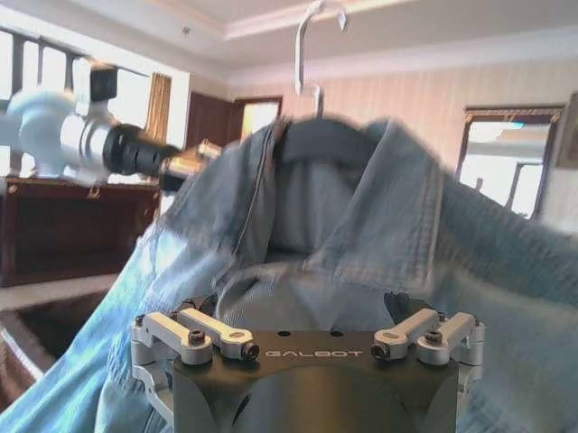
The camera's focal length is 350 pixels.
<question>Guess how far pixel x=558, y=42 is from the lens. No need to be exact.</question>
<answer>285 cm or so.</answer>
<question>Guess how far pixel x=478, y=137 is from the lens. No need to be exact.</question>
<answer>320 cm or so.</answer>
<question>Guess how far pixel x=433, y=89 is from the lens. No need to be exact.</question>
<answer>348 cm or so.</answer>
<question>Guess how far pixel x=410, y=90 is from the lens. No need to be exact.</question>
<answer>363 cm or so.</answer>
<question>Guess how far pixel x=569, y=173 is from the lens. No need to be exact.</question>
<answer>282 cm or so.</answer>
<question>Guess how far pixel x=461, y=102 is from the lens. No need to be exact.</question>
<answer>332 cm or so.</answer>
